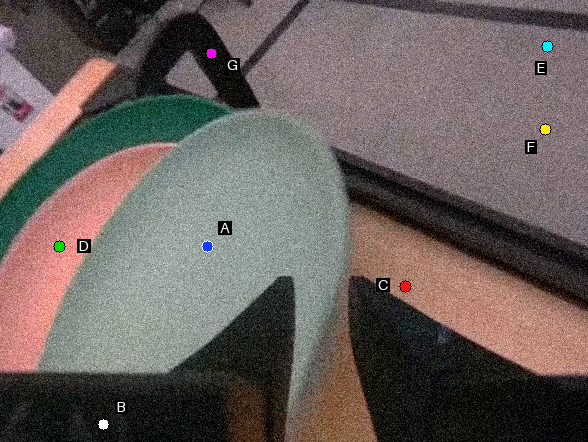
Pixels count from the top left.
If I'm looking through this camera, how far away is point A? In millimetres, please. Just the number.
193
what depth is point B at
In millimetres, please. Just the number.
35
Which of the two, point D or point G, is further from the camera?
point G
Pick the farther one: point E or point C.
point E
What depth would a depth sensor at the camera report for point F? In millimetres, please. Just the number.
1044
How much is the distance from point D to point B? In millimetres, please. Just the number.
288
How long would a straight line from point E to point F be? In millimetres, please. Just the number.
320
